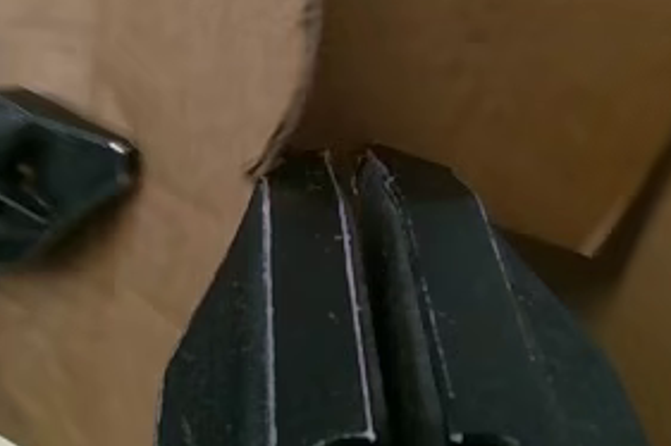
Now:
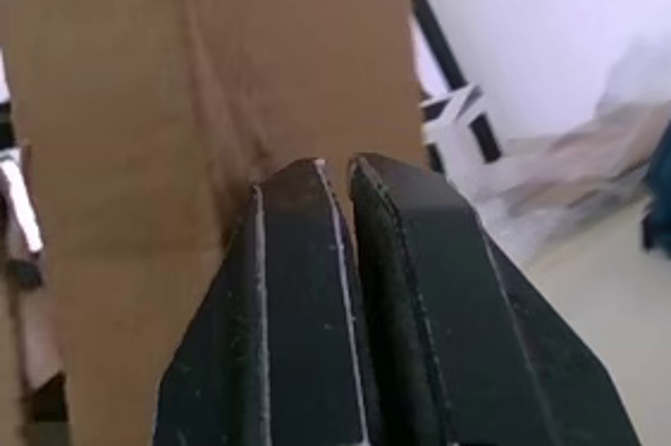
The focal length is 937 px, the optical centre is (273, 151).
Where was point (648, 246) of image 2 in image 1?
hidden
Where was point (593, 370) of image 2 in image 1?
on the gripper
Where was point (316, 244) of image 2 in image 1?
on the gripper
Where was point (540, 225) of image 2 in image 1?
hidden
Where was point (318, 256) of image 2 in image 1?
on the gripper
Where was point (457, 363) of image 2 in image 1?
on the gripper
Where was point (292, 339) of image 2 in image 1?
on the gripper
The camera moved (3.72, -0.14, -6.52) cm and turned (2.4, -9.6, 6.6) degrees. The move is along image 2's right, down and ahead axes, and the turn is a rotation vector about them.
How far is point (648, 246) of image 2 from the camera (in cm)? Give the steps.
Match in image 1: hidden, so can't triangulate
Depth by eye ≈ 54.9 cm
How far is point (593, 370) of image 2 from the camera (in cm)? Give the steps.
Match in image 1: it moves with the camera, so can't triangulate
Depth by eye ≈ 6.6 cm
